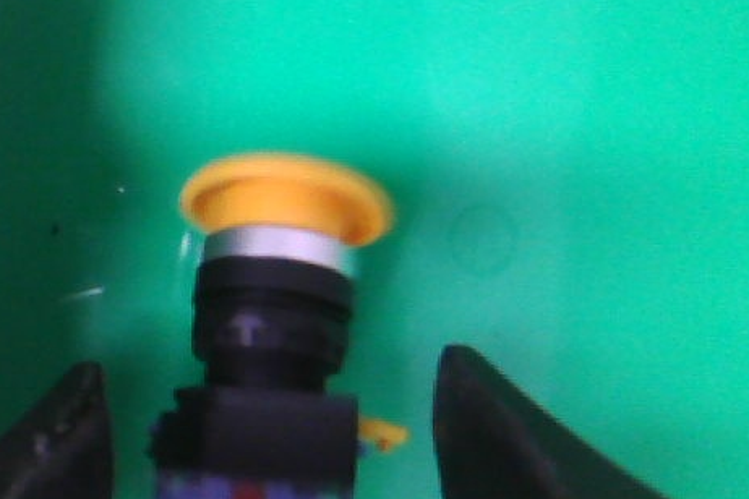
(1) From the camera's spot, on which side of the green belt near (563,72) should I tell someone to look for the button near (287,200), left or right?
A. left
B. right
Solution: A
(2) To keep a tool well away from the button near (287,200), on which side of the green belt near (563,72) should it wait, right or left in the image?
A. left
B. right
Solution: B
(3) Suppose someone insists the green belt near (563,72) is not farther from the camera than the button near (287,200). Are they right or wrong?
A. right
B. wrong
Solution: B
